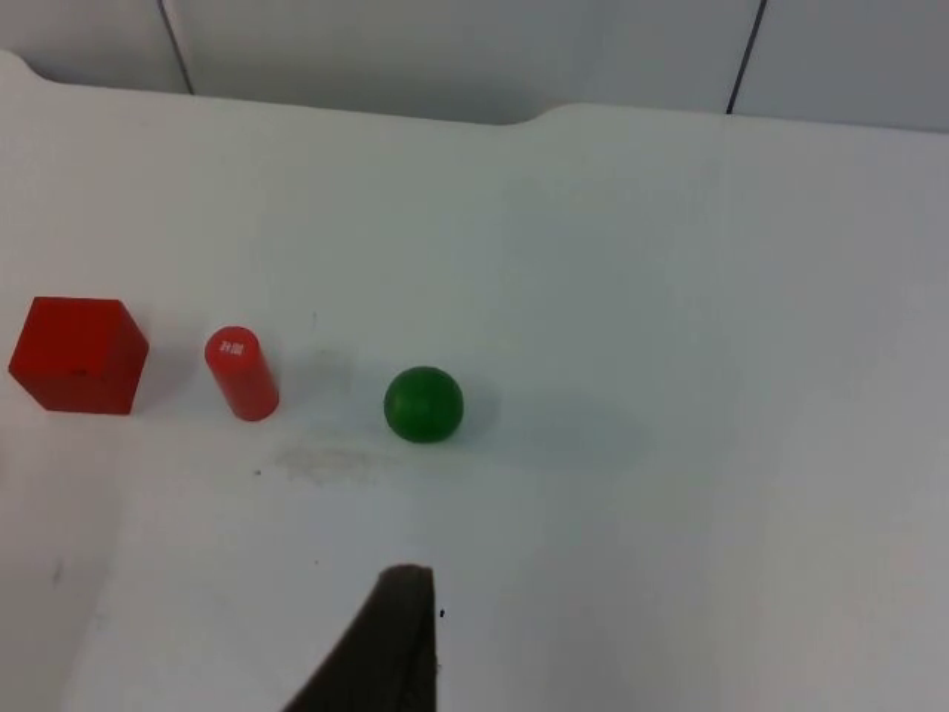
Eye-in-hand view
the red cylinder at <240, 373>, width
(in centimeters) 3 cm
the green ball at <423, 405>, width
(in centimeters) 4 cm
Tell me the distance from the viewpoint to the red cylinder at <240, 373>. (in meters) 0.48 m
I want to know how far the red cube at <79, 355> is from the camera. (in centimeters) 49 cm
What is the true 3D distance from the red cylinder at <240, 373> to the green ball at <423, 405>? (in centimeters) 10 cm
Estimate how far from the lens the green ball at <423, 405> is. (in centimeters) 49 cm
